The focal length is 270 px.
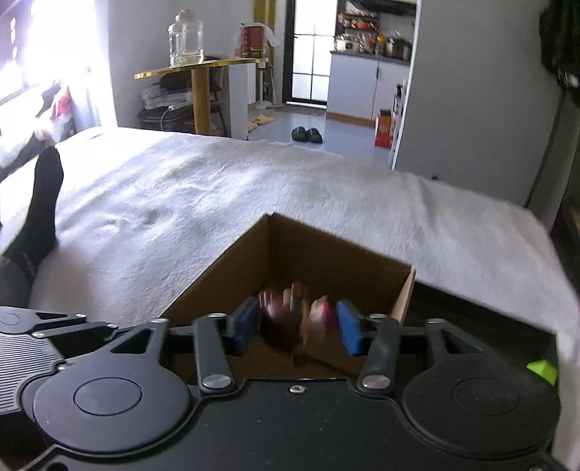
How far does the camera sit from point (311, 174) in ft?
1.873

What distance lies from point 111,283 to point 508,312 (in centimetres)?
54.8

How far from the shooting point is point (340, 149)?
190.0 cm

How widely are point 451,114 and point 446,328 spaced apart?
1.477 meters

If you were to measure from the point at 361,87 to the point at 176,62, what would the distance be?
2.049 m

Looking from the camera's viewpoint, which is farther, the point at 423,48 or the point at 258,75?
the point at 258,75

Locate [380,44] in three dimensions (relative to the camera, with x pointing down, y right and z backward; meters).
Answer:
(-1.938, 0.840, -2.103)

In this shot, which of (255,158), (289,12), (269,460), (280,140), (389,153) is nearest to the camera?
(269,460)

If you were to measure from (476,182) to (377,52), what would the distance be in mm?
1760

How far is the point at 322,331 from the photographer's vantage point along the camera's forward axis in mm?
119

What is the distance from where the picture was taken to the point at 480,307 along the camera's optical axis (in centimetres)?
25.2

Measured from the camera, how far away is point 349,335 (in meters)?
0.095

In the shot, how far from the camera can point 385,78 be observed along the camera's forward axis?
2091 mm

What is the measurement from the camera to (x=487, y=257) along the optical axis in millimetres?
373

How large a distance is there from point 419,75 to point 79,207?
149.8 centimetres

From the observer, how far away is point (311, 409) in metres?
0.048

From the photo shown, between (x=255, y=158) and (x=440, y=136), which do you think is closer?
(x=255, y=158)

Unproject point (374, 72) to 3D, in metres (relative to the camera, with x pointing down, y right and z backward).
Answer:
(-1.534, 0.721, -2.100)

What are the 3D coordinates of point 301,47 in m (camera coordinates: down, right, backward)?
(-2.209, 0.053, -2.570)

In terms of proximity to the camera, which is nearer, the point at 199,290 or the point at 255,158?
the point at 199,290

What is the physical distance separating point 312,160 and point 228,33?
4.641 feet

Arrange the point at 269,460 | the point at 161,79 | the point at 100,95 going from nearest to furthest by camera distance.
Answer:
the point at 269,460, the point at 100,95, the point at 161,79

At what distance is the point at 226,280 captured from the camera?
22.1 cm
